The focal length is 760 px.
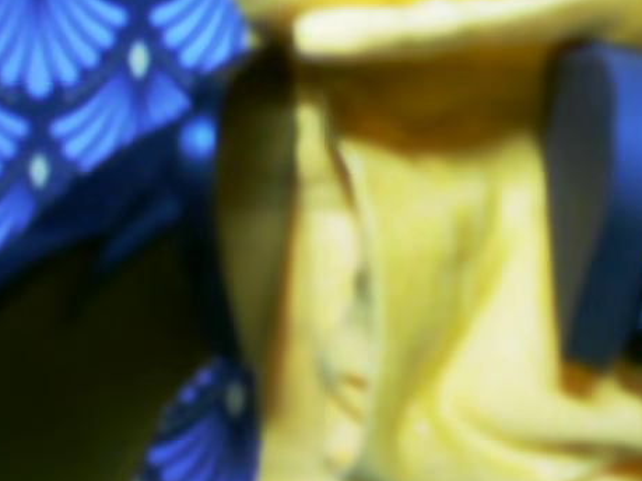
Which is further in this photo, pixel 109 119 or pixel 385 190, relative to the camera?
pixel 109 119

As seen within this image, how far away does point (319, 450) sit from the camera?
120 millimetres

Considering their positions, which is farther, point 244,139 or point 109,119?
point 109,119

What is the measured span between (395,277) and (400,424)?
23mm

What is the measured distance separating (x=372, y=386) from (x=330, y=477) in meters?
0.02

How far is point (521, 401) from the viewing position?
0.357 feet

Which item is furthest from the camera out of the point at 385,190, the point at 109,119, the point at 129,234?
the point at 109,119

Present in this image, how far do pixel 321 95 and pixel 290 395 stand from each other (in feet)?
0.15

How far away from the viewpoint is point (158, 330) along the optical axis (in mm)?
92

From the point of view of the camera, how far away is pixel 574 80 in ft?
0.30

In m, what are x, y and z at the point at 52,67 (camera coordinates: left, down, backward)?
(0.047, -0.031, -0.139)

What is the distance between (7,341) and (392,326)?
0.163 ft

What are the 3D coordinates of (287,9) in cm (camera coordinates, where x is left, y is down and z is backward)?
(0.4, -2.9, -9.5)

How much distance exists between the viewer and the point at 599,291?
0.285 ft

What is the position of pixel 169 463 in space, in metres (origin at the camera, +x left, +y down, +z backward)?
(0.026, 0.039, -0.146)

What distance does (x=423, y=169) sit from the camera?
0.11 meters

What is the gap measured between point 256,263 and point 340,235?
0.049 feet

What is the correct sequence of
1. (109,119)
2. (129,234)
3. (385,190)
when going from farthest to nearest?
(109,119), (385,190), (129,234)

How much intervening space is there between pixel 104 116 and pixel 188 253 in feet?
0.18

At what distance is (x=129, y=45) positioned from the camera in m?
0.13

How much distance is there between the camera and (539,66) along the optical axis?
3.93 inches

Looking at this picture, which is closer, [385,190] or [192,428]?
[385,190]

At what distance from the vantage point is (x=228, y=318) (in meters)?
0.10
